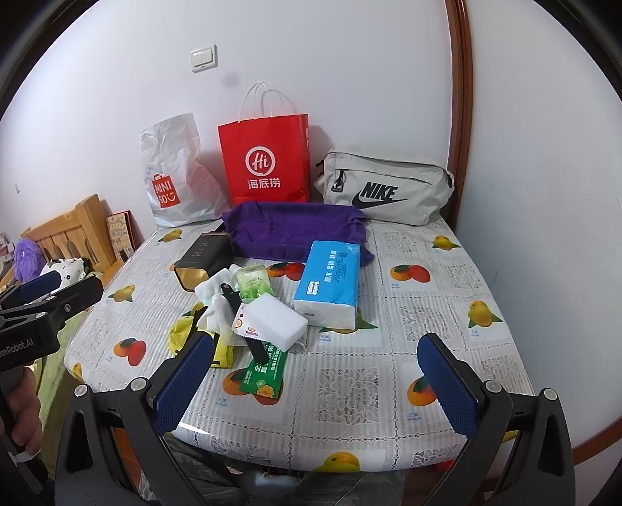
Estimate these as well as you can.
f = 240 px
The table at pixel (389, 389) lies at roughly 26.8 centimetres from the camera.
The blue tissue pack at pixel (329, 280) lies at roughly 35.5 centimetres from the camera.
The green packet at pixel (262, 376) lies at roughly 28.9 centimetres from the camera.
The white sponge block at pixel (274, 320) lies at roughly 31.1 centimetres from the camera.
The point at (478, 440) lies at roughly 4.1 centimetres from the camera.
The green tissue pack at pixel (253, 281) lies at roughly 39.7 centimetres from the camera.
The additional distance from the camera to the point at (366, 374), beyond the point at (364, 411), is 4.0 centimetres.
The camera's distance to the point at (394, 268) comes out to 45.8 centimetres.
